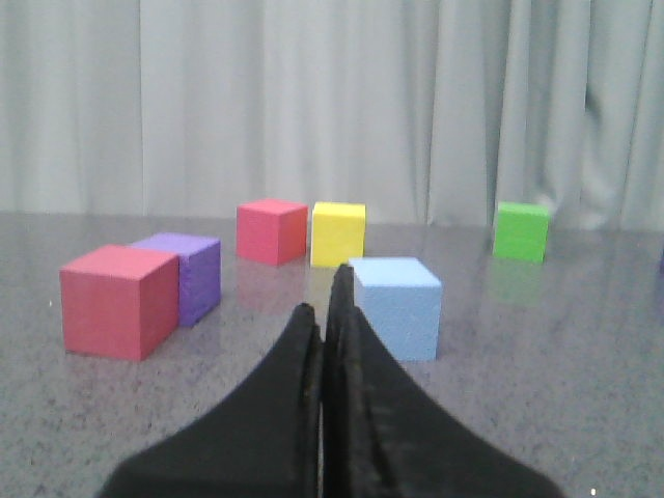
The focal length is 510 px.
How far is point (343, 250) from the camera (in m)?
0.576
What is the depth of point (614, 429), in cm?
30.9
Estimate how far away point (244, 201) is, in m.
0.792
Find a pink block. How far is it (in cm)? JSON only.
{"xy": [118, 289], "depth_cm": 34.9}
